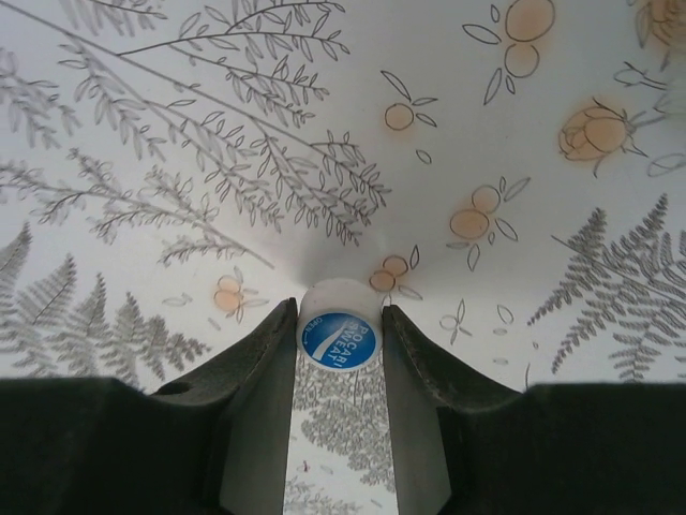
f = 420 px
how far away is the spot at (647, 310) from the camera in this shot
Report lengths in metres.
Approximately 0.153 metres.
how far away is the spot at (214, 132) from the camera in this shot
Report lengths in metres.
Approximately 0.133 metres.
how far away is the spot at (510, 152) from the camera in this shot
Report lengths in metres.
Approximately 0.129 metres.
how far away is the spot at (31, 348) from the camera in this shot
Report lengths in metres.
Approximately 0.187 metres.
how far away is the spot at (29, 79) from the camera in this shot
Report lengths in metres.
Approximately 0.130 metres.
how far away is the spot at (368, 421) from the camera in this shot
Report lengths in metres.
Approximately 0.193 metres.
